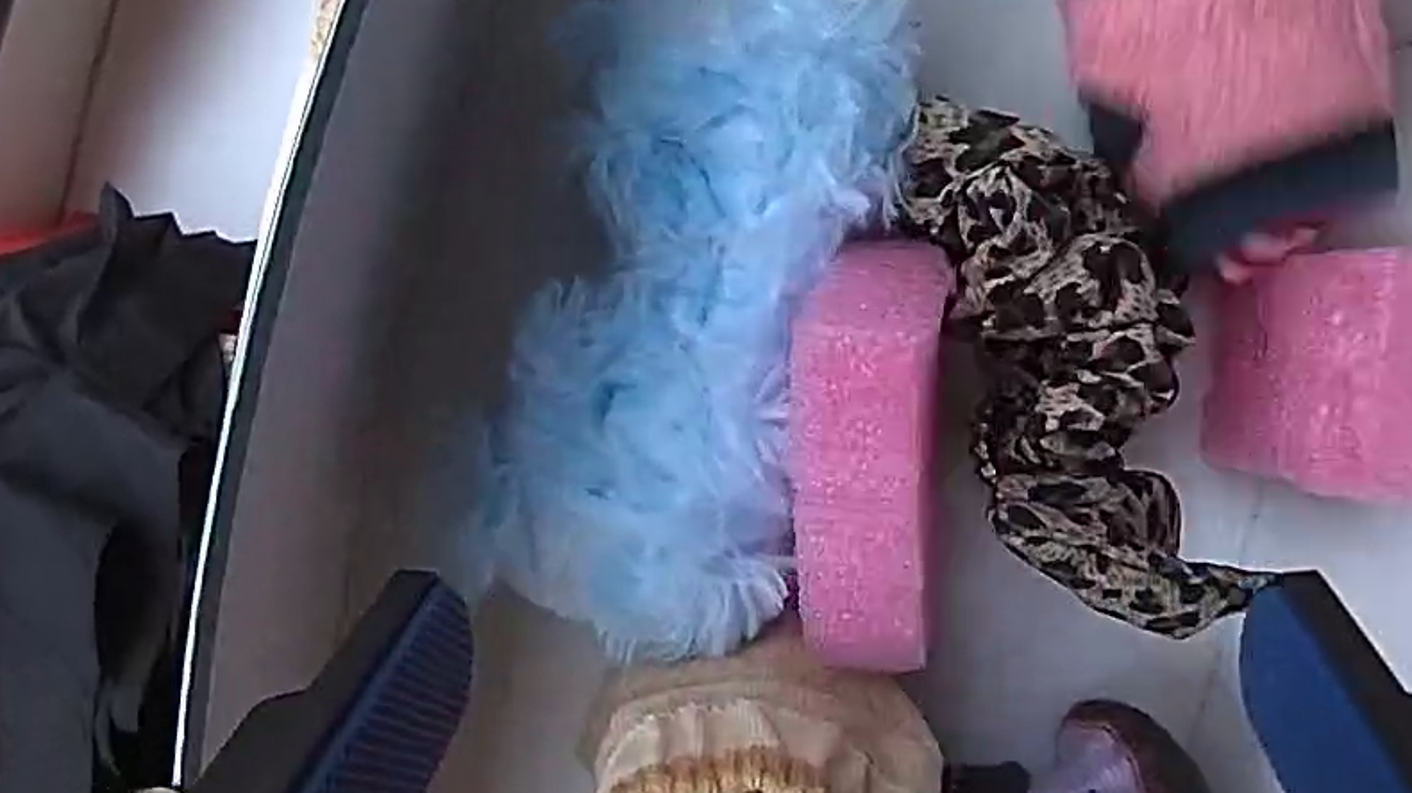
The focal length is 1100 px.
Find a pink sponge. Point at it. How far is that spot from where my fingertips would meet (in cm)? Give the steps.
Where the fingertips would meet: pixel (852, 579), depth ~ 13.1 cm
Pink sponge: pixel (865, 336), depth ~ 17.1 cm
Forward = object depth - fingertip depth = 17.1 - 13.1 = 4.0 cm
Right of the fingertips ~ 0.2 cm
Down from the fingertips ~ -2.8 cm
Straight-line distance = sqrt(forward**2 + right**2 + down**2) = sqrt(4.0**2 + 0.2**2 + (-2.8)**2) = 4.9 cm
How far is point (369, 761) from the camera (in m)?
0.085
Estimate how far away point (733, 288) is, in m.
0.183
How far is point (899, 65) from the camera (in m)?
0.185
